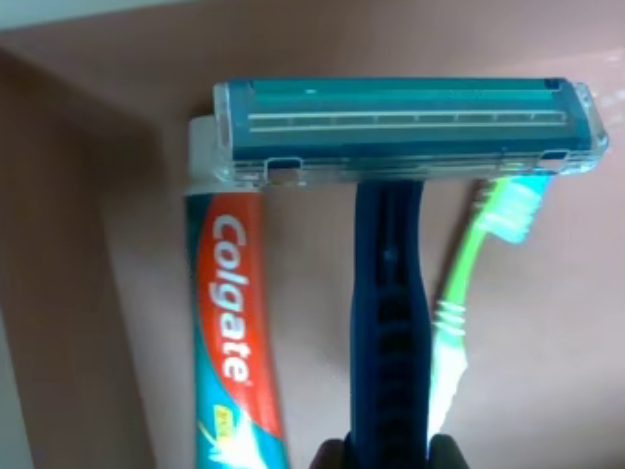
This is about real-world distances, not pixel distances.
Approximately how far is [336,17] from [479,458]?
0.474 feet

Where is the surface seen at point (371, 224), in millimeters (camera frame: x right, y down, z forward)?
(8, -1, 75)

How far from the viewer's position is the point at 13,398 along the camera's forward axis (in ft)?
0.35

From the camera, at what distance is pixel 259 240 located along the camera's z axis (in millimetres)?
178

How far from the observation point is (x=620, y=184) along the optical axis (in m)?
0.20

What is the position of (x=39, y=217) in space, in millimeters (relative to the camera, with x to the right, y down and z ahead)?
(-59, -4, 137)

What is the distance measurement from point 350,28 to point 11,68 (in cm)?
7.5

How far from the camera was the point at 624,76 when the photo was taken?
20.3cm

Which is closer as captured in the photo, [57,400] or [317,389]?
[57,400]

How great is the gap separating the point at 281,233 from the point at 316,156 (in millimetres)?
128

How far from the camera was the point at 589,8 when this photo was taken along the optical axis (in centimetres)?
15.7

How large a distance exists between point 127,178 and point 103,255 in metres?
0.03

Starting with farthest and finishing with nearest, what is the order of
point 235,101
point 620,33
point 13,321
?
point 620,33 > point 13,321 > point 235,101

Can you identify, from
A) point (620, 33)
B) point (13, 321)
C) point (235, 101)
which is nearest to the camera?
point (235, 101)

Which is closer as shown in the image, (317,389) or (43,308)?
(43,308)

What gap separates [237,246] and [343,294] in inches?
1.61

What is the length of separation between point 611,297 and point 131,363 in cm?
16.0

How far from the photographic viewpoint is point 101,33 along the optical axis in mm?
126

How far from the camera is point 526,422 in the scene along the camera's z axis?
0.19 meters

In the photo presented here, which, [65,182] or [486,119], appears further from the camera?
[65,182]

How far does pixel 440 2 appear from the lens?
0.14 m

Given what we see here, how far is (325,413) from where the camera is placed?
18.8cm

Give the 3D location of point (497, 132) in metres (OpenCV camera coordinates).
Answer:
(0.021, -0.012, 0.067)
